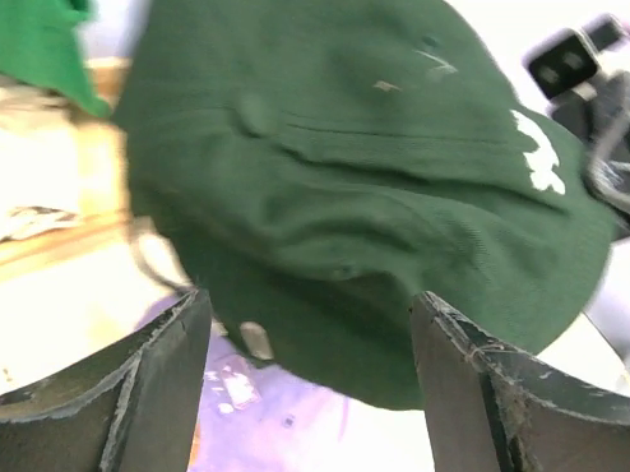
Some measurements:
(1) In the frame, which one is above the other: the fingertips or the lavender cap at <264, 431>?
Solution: the fingertips
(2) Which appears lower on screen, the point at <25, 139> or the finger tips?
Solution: the finger tips
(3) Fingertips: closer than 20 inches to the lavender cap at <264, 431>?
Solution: yes
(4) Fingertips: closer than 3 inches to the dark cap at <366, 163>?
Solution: yes
